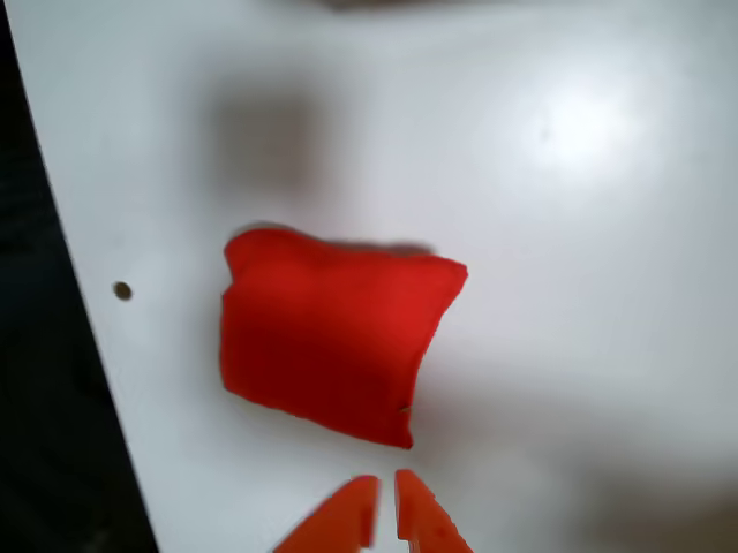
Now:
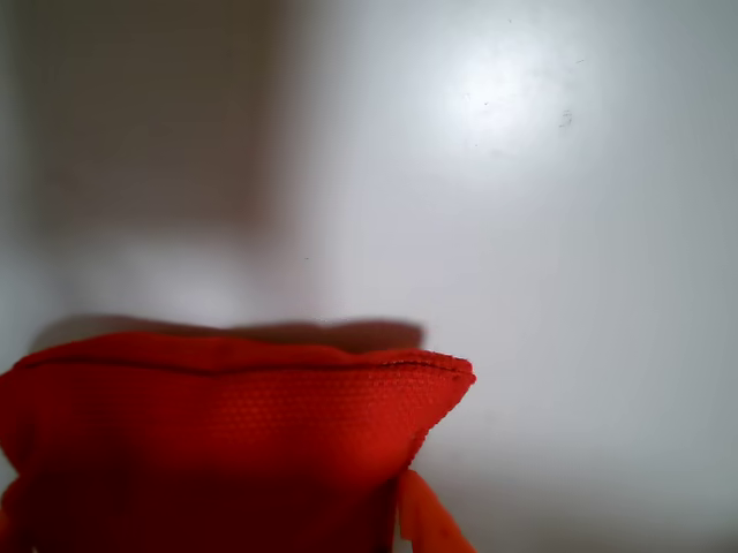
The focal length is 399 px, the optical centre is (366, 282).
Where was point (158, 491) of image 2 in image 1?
[283, 357]
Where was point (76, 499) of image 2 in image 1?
[231, 355]
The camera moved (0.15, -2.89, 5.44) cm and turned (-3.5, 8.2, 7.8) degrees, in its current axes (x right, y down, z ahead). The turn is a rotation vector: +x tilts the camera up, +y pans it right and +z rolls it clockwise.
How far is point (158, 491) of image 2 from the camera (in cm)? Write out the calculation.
Match in image 1: (283, 357)
Lens distortion: small
With the camera's turn undone = (283, 357) rotated by (3.5, -8.2, -7.8) degrees = (232, 349)
Parallax in y = 349 - 491 = -142 px
Pixels from centre = 349 - 282 = 67 px
Depth = (focal length × move down - pixels from centre × move ahead) / parallax = (399 × (-2.89) - 67 × 5.44) / (-142) = (-1153.11 - 364.48) / (-142) = -1517.59 / (-142) = 10.7 cm
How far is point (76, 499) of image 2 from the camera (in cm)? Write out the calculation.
Match in image 1: (231, 355)
Lens distortion: small
With the camera's turn undone = (231, 355) rotated by (3.5, -8.2, -7.8) degrees = (176, 356)
Parallax in y = 356 - 499 = -143 px
Pixels from centre = 356 - 282 = 74 px
Depth = (focal length × move down - pixels from centre × move ahead) / parallax = (399 × (-2.89) - 74 × 5.44) / (-143) = (-1153.11 - 402.56) / (-143) = -1555.67 / (-143) = 10.9 cm
